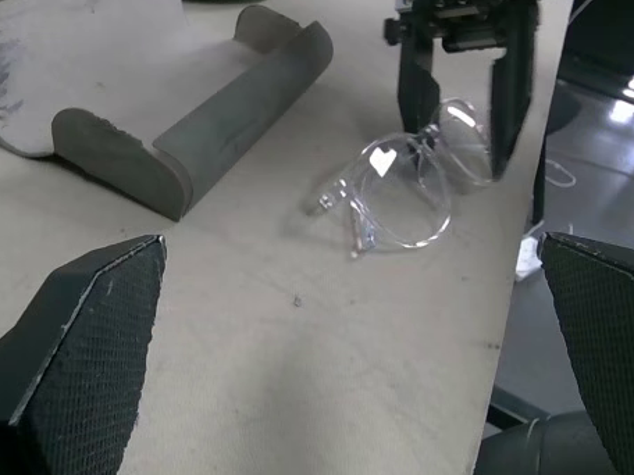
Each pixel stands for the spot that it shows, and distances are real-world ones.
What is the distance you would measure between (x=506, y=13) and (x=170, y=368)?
198 mm

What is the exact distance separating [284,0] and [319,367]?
309 mm

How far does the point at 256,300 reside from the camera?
177mm

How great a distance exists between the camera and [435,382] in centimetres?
16.9

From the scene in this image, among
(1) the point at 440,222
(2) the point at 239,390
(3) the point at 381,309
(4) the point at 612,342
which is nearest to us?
(4) the point at 612,342

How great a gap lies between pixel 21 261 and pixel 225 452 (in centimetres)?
8.7

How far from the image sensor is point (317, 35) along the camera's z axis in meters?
0.274

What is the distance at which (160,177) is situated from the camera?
18.3cm

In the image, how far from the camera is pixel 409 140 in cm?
26.9

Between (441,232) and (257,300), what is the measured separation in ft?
0.287

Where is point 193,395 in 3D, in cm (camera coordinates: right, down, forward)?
(-3.3, 4.2, 14.7)

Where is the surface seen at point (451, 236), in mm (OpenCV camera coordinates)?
(54, 0, 224)

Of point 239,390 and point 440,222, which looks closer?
point 239,390

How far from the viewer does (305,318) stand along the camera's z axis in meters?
0.176

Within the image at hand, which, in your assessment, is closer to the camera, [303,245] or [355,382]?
[355,382]

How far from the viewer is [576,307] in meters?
0.089

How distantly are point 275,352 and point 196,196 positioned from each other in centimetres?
6.5

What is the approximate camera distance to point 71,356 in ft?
0.216

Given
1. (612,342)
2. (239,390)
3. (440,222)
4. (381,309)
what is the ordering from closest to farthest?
1. (612,342)
2. (239,390)
3. (381,309)
4. (440,222)

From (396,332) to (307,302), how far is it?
3.0 centimetres

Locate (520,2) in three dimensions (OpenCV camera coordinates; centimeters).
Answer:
(8.6, -10.0, 22.6)

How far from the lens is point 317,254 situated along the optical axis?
0.655 feet

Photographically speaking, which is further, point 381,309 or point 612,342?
point 381,309
